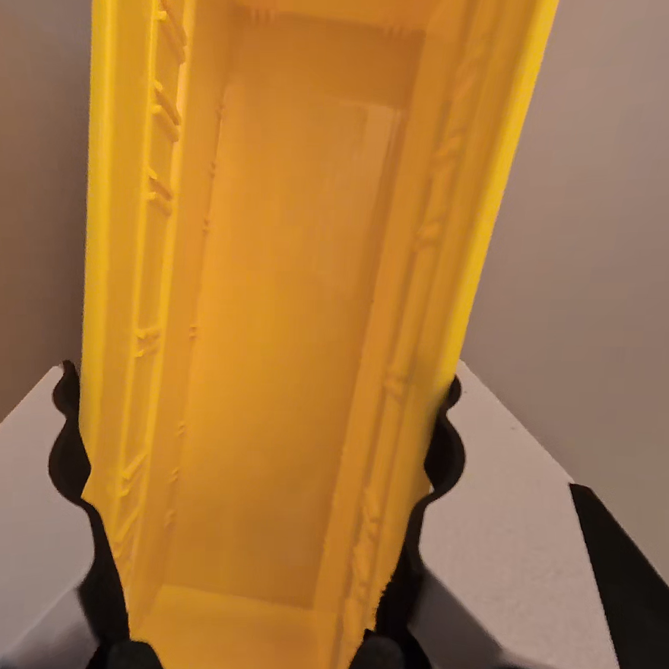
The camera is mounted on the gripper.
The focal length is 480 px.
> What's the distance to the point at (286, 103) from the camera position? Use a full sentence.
From where the picture was taken, the point at (286, 103) is about 19.9 cm away.
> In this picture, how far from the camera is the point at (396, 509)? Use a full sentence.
The range from the camera to the point at (396, 509) is 13.8 cm.
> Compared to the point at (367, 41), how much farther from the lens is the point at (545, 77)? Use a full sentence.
The depth gap between the point at (367, 41) and the farther point at (545, 77) is 4.5 cm.
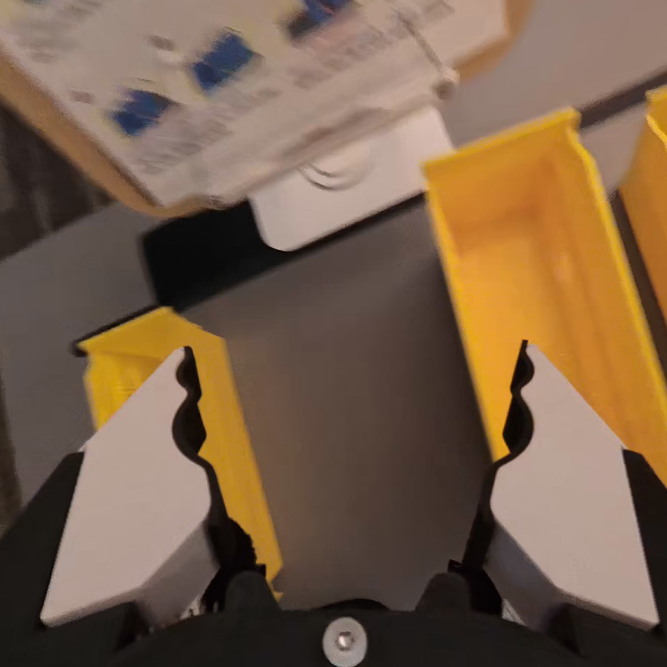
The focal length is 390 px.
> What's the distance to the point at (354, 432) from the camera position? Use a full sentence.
From where the picture was taken, the point at (354, 432) is about 40.3 cm away.
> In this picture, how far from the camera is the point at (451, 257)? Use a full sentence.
The range from the camera to the point at (451, 257) is 27.9 cm.
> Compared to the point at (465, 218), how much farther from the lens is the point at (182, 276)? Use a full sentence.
The depth gap between the point at (465, 218) and the farther point at (182, 276) is 14.6 cm.
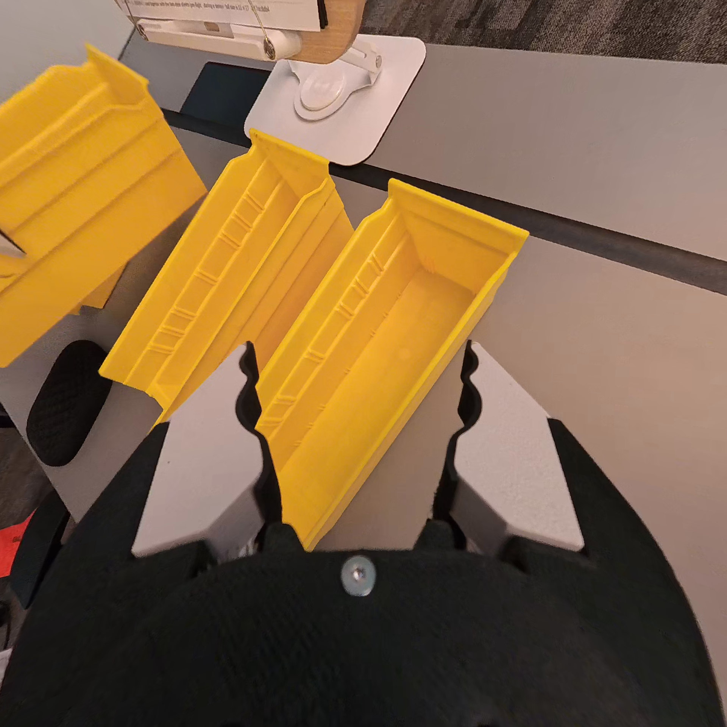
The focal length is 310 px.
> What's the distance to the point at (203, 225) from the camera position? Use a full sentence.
From where the picture was taken, the point at (203, 225) is about 29.6 cm away.
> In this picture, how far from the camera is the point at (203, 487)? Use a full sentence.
The range from the camera to the point at (203, 487) is 6.8 cm.
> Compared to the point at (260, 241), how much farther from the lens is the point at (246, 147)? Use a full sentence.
The depth gap between the point at (260, 241) and the farther point at (246, 147) is 9.2 cm.
